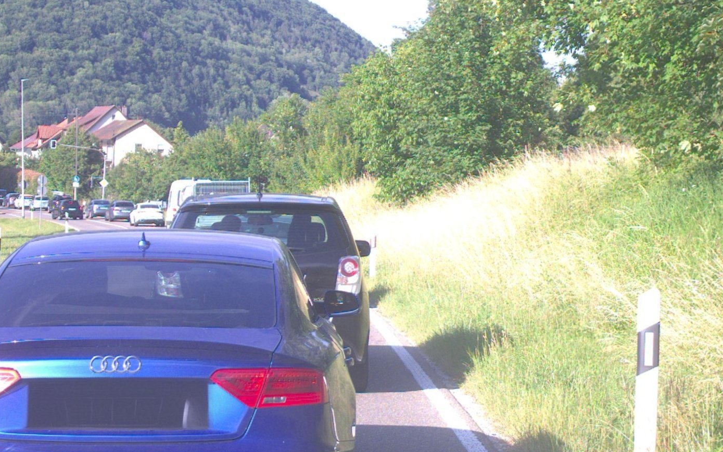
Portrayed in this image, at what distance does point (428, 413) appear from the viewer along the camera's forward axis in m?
13.2

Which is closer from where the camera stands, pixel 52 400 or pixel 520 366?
pixel 52 400

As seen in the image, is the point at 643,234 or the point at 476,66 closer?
the point at 643,234

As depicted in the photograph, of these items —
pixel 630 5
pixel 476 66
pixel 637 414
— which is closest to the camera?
pixel 637 414

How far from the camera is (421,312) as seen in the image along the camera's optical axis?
79.4ft

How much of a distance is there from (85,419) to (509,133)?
51.3 m

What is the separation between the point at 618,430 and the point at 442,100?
54.1 m

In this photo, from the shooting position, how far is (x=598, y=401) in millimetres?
11968

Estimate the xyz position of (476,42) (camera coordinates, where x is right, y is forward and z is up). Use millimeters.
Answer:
(3693, 57280, 5827)

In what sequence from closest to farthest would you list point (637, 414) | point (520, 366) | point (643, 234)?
point (637, 414)
point (520, 366)
point (643, 234)

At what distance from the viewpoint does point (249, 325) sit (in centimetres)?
664

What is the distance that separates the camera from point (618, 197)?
120 ft

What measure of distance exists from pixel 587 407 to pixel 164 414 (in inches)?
226

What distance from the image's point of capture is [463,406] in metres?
13.7

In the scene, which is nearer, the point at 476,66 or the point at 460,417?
the point at 460,417

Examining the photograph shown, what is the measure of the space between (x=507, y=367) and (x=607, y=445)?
375 centimetres

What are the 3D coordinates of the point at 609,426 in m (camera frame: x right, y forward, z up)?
(1.51, 10.88, -1.21)

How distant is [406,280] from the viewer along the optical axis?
30768 millimetres

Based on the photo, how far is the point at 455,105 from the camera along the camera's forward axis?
5764 centimetres

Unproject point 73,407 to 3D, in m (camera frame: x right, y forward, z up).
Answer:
(-1.08, 6.66, -0.67)

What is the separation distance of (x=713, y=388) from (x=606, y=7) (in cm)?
1168

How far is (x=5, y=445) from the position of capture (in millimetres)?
6563

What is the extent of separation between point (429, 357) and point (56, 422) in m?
11.9
